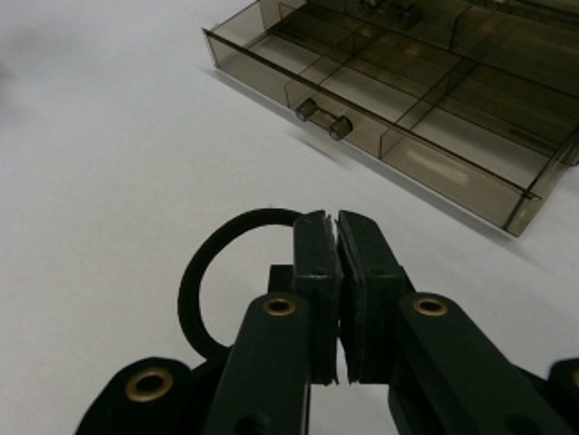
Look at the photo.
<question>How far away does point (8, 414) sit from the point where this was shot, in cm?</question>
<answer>17 cm.</answer>
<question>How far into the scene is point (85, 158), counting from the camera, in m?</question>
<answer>0.26 m.</answer>
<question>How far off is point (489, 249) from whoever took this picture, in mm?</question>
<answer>182 mm.</answer>
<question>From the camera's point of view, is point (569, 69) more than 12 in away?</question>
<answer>No.</answer>
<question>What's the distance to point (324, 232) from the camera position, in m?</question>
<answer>0.09 m.</answer>
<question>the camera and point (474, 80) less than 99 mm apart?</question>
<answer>No.</answer>
